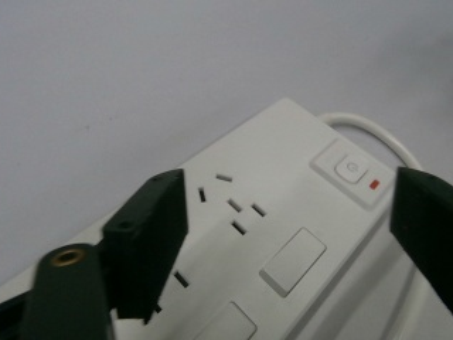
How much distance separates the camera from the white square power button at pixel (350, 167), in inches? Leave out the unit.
6
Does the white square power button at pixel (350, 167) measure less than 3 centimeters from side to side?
Yes.
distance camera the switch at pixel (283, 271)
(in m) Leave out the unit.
0.12
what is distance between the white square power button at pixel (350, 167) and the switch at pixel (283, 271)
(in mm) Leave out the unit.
65
